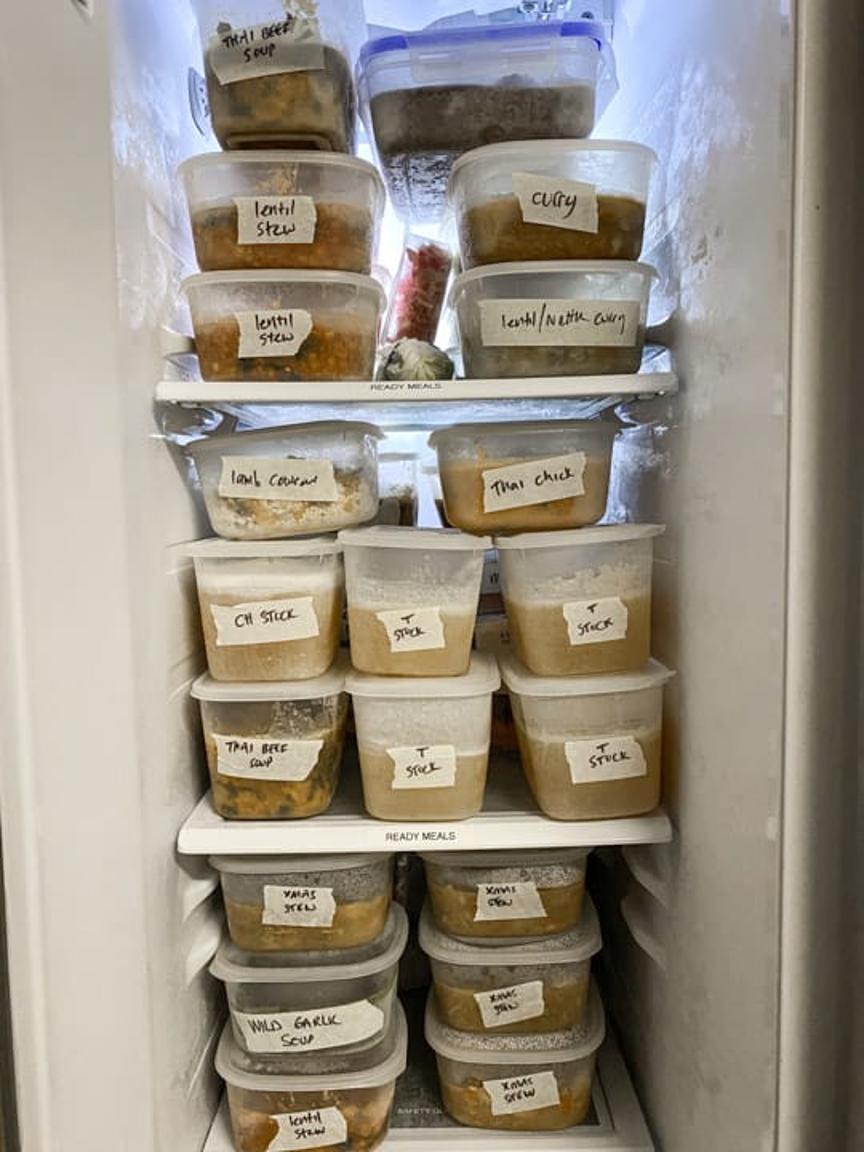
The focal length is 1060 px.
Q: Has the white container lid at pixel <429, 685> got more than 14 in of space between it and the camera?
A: yes
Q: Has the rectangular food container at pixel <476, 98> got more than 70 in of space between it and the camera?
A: no
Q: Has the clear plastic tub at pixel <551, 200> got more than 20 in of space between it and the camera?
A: yes
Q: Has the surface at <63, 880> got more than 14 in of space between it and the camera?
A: yes
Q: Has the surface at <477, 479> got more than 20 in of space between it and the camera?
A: yes
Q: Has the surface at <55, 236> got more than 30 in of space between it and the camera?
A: no
